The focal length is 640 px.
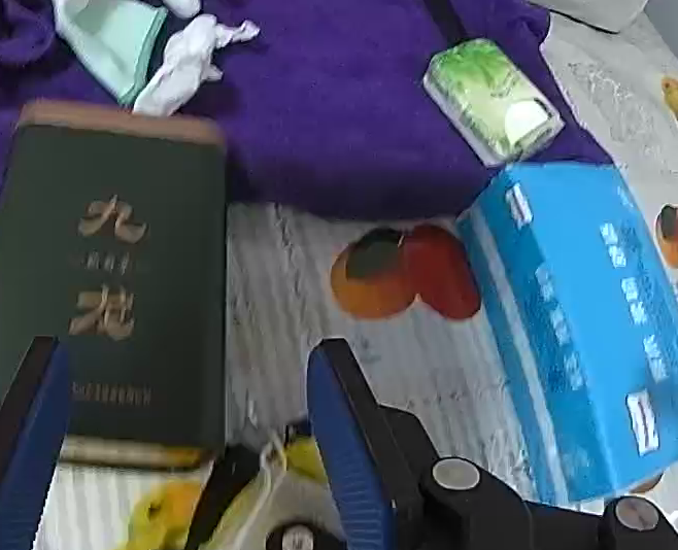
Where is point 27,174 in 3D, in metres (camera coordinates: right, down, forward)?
(-0.101, -0.032, 0.187)

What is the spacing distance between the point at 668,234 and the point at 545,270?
0.651ft

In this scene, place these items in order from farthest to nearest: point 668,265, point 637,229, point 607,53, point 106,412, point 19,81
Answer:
point 607,53
point 668,265
point 637,229
point 19,81
point 106,412

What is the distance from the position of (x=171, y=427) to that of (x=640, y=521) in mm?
131

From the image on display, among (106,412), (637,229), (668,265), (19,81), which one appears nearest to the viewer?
(106,412)

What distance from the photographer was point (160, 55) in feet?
0.983

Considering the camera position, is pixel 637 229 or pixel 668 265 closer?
pixel 637 229

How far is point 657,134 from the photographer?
18.20 inches

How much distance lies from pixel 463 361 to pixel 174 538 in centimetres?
15.4

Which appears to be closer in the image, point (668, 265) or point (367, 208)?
point (367, 208)

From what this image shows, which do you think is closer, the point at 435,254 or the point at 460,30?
the point at 435,254

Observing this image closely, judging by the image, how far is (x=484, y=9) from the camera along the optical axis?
407 millimetres

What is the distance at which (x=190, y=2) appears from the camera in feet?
1.013

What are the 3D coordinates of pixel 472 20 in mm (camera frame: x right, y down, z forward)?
(100, -172, 412)

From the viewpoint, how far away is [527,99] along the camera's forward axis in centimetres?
34.9

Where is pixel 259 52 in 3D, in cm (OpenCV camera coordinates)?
(-4.1, -12.1, 32.9)

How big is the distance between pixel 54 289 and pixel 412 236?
189mm

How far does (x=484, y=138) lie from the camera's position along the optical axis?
0.342 metres

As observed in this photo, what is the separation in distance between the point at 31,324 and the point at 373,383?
0.152 meters

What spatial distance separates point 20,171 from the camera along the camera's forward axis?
0.187 m

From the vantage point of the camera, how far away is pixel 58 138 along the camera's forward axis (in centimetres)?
19.6

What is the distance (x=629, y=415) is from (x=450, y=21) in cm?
28.5

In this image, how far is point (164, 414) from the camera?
0.570ft
